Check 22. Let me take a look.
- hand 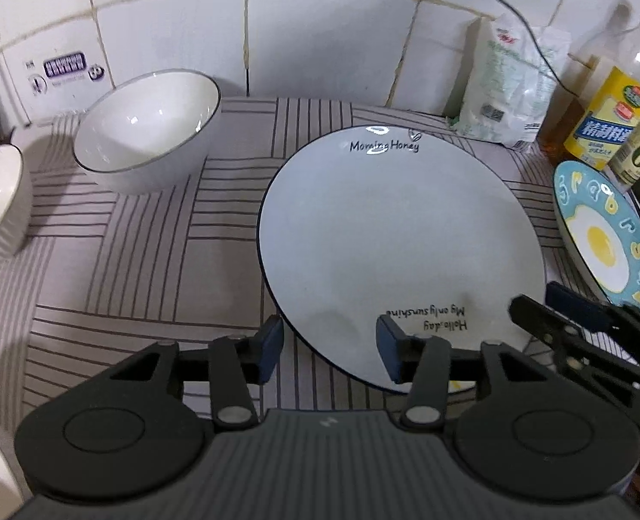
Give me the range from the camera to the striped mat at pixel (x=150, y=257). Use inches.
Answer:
around 7.9 in
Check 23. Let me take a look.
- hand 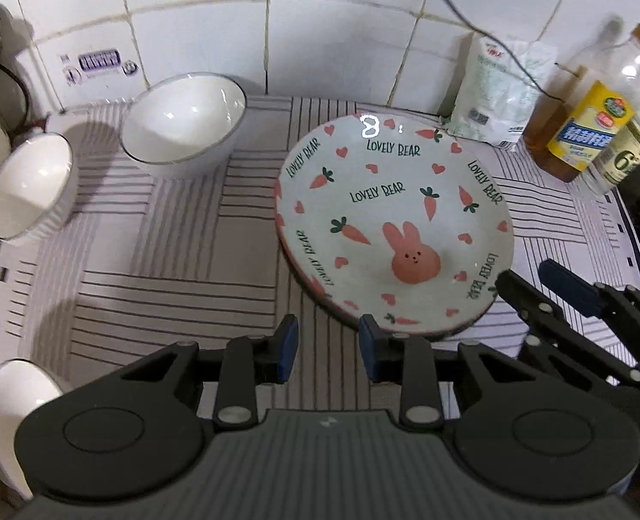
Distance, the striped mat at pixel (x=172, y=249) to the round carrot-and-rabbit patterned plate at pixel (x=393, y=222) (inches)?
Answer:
around 7.4 in
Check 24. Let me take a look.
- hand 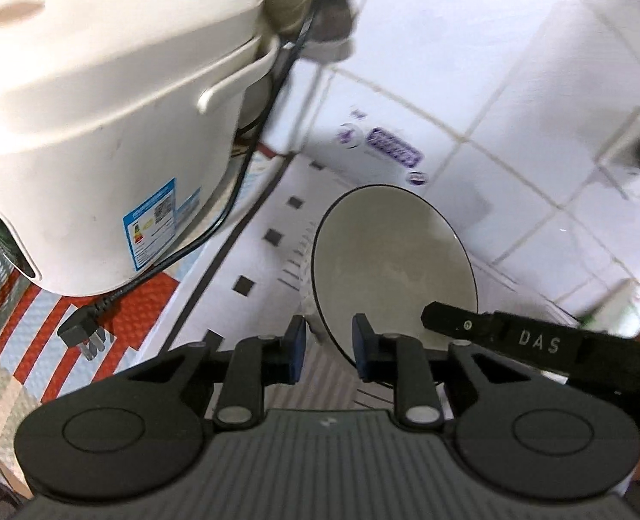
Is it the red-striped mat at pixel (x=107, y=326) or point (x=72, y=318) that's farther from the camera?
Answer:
the red-striped mat at pixel (x=107, y=326)
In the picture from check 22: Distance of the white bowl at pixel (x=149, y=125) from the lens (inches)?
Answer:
around 8.9 in
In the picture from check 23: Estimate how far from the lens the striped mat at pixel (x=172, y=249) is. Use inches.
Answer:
around 9.9 in
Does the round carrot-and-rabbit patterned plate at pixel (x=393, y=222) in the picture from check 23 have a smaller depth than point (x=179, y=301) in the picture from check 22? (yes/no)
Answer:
no
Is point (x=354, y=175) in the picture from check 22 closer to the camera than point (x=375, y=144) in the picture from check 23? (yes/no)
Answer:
yes
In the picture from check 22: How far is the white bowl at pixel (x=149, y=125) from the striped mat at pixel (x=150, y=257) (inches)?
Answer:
around 4.6 in
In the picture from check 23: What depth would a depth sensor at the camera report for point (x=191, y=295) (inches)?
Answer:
around 9.4 in
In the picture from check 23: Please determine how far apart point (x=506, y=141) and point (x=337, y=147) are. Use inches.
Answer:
around 8.8 in
